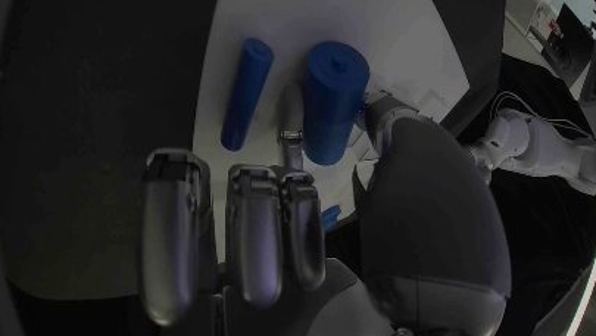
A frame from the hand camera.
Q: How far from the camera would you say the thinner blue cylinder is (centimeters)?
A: about 8.3 cm
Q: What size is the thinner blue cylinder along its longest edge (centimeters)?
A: about 4.8 cm
